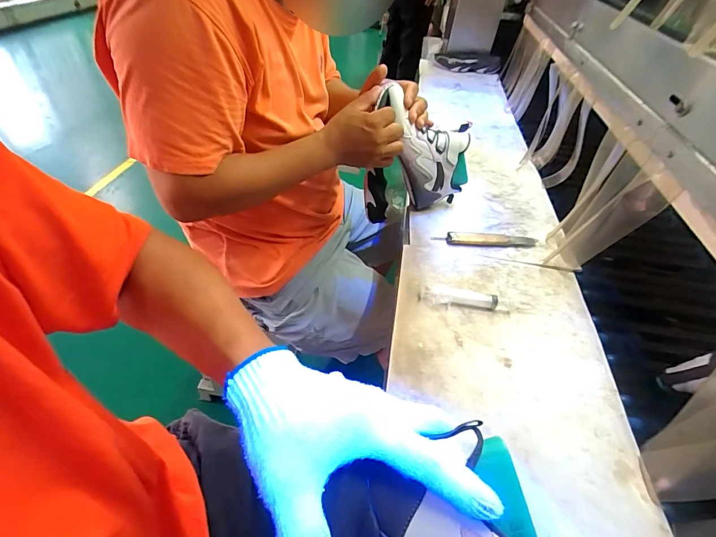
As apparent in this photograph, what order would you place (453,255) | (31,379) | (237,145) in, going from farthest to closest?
(453,255) → (237,145) → (31,379)

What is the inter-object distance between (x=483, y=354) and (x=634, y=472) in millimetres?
198

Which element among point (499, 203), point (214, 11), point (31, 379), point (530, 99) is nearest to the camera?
point (31, 379)

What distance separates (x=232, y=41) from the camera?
0.45 meters

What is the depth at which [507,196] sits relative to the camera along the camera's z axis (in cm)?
81.3

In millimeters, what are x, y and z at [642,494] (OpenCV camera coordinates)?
(302, 240, 394)

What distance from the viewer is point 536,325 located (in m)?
0.55

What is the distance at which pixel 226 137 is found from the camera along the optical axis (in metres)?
0.49

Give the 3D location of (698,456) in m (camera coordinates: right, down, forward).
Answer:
(0.341, 0.188, 0.371)

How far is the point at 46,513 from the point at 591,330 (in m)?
0.64

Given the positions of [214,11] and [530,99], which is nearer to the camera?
[214,11]

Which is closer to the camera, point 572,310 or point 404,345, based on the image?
point 404,345

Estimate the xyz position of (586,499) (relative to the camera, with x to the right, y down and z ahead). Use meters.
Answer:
(0.239, 0.241, 0.388)

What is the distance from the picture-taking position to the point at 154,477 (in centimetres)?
36.9

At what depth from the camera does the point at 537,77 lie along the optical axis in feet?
3.55

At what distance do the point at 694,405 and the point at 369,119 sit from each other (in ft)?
1.71

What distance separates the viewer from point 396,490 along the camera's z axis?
241 millimetres

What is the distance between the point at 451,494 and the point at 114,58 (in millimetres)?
564

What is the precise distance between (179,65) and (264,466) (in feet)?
1.43

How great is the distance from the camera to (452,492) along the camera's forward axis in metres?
0.23

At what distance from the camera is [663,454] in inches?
16.00

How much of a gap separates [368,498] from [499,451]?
10.3cm

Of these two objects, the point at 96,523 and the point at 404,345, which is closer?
the point at 96,523
